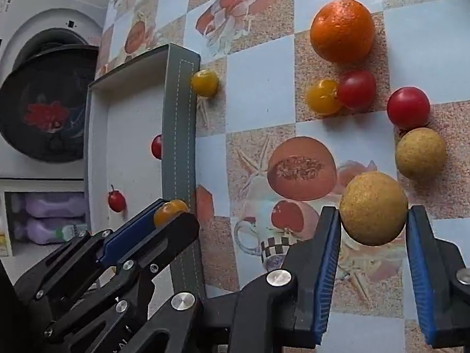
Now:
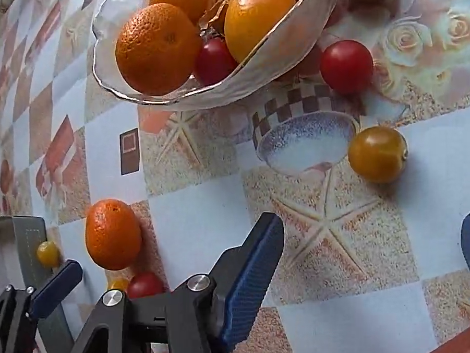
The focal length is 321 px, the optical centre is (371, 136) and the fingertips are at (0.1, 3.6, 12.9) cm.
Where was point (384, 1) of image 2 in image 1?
out of view
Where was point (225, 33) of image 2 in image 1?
out of view
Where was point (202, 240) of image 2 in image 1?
[444, 40]
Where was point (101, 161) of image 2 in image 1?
out of view
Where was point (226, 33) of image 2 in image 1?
out of view
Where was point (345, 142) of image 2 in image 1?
out of view
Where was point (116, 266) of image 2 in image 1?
[346, 58]
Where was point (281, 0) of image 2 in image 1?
out of view
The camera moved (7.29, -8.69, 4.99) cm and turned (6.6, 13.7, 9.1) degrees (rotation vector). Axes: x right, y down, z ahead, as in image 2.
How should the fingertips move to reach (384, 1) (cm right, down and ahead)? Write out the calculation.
Match in image 1: out of view, so can't triangulate
Depth by eye ≈ 13.9 cm
Right of the camera ≈ 0.6 cm
Down from the camera ≈ -6.2 cm
Offset = (right, down, depth) − fingertips = (0.6, -6.2, 13.9) − (0.1, 3.6, 12.9) = (0.5, -9.8, 1.0) cm
Is that point where the fingertips would close? no
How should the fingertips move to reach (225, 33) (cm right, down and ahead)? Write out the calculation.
Match in image 1: out of view, so can't triangulate
Depth by eye ≈ 11.6 cm
Right of the camera ≈ -5.9 cm
Down from the camera ≈ -4.2 cm
Offset = (right, down, depth) − fingertips = (-5.9, -4.2, 11.6) − (0.1, 3.6, 12.9) = (-6.0, -7.8, -1.3) cm
Is that point where the fingertips would close? no
